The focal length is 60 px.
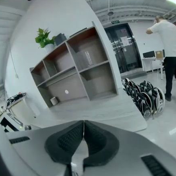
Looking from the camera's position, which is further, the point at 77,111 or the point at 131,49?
the point at 131,49

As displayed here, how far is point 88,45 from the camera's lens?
500mm

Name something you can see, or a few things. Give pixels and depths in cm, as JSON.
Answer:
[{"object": "white cylinder", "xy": [54, 100], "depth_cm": 76.0}]

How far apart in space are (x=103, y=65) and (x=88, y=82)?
0.729ft

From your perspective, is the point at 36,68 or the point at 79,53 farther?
the point at 36,68

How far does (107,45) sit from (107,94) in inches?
17.62

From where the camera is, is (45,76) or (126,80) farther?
(126,80)

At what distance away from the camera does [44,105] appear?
99.1 centimetres

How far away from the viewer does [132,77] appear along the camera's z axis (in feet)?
8.78

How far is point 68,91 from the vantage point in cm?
73.3

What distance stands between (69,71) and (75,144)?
627 mm

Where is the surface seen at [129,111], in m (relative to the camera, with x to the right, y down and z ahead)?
(0.224, 0.124, 0.275)

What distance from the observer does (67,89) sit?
2.373 feet

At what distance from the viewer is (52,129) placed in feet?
0.21

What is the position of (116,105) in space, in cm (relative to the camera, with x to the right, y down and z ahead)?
(18.6, 11.3, 36.6)

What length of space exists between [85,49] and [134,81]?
2.74m

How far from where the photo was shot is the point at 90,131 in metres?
0.08

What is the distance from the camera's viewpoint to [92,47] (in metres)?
0.50
